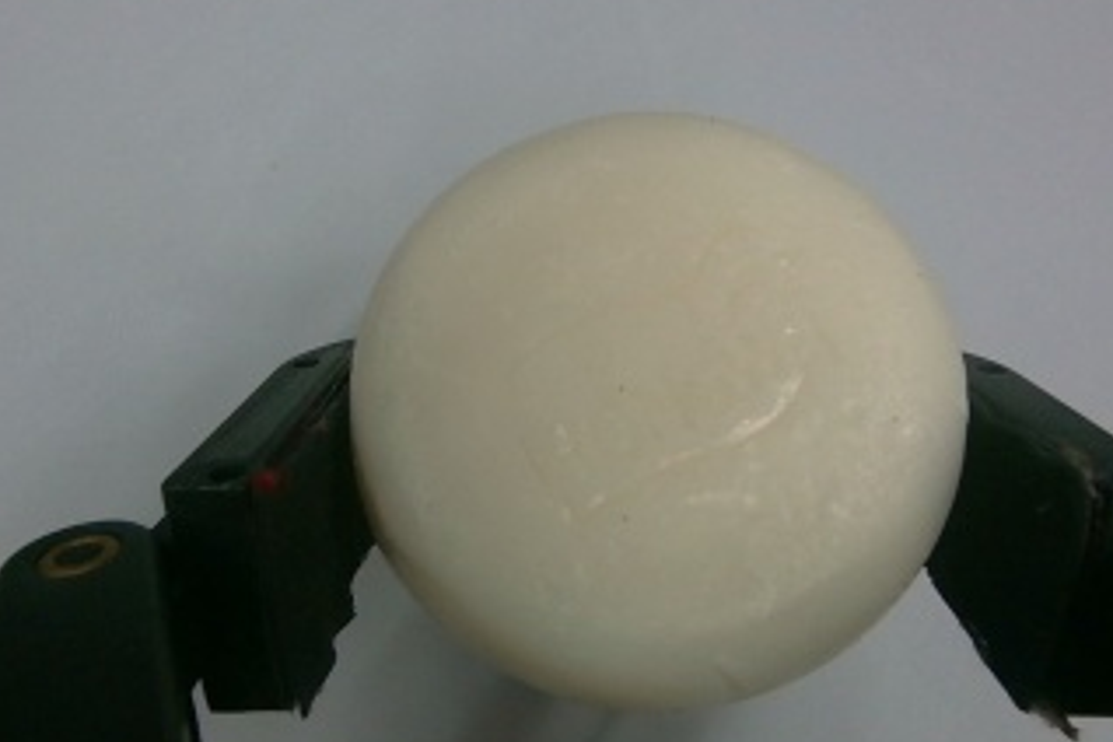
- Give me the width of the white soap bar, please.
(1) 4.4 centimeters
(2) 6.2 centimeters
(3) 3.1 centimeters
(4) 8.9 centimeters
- 2
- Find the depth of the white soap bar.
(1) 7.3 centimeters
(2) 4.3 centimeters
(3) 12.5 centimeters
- 1
